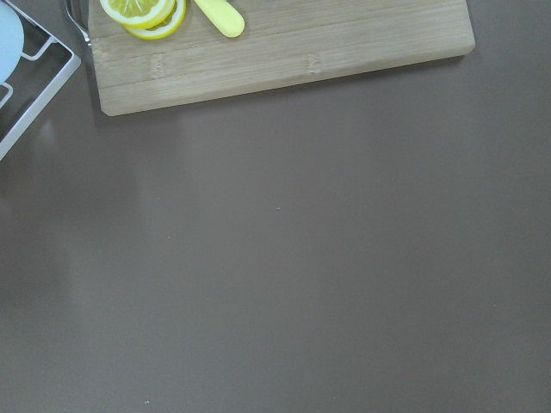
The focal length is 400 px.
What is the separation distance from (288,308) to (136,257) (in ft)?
0.46

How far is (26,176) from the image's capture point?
34.9 centimetres

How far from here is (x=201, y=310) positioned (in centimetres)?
34.6

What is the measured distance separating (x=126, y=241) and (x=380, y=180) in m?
0.23

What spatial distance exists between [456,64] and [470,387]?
0.939 feet

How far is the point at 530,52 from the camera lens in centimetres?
36.4

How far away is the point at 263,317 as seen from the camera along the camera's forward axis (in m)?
0.35

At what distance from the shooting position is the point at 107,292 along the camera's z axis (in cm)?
34.5

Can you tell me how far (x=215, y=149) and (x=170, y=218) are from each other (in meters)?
0.07

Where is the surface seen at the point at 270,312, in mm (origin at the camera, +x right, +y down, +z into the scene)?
(-4, 90, 347)

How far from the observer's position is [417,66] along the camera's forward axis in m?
0.36

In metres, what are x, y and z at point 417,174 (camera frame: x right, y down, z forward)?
(0.126, -0.031, 0.356)

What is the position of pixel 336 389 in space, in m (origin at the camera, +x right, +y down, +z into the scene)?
(0.052, 0.156, 0.345)

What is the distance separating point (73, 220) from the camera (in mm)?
348

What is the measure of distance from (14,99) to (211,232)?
204 millimetres

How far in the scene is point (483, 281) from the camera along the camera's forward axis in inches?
13.86

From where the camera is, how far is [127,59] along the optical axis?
0.34 m

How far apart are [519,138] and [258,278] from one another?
10.43 inches
